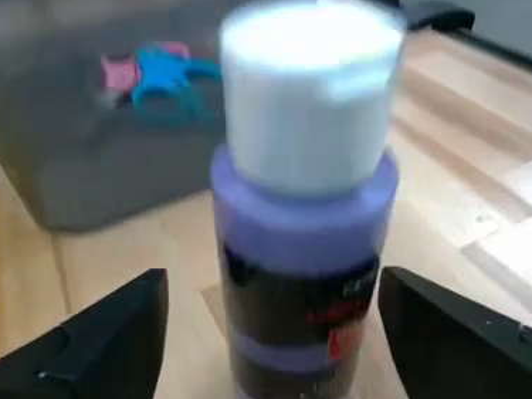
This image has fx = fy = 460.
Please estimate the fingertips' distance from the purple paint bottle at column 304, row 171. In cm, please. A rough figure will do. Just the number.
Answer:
5
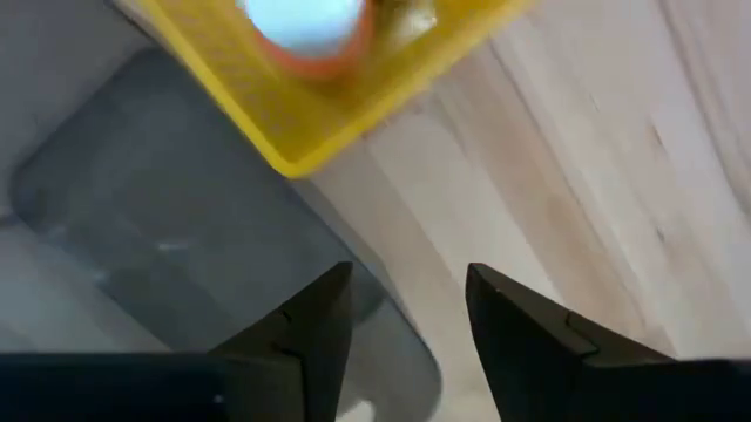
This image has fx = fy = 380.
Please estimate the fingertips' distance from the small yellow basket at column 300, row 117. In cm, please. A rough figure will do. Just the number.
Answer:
9
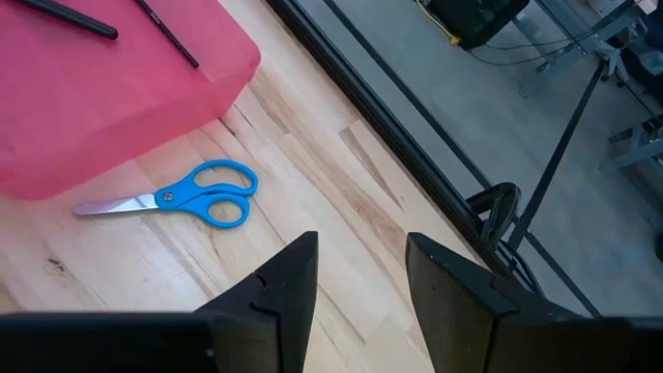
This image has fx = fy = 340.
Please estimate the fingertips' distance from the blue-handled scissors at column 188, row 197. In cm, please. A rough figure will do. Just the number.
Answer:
19
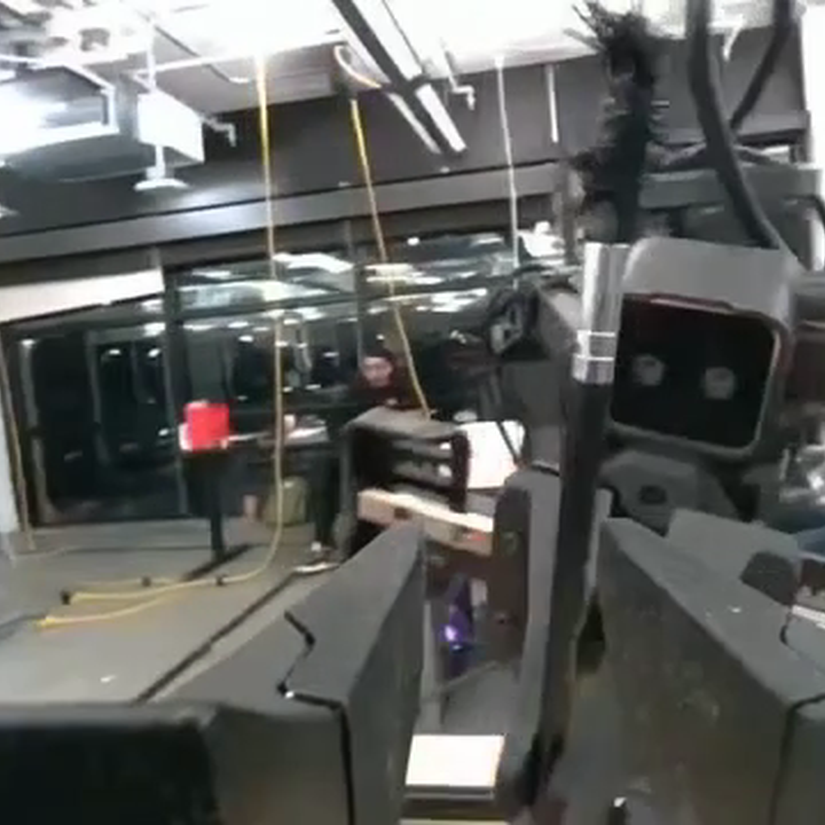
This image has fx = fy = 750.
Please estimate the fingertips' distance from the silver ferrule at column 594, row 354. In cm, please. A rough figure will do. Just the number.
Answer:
7
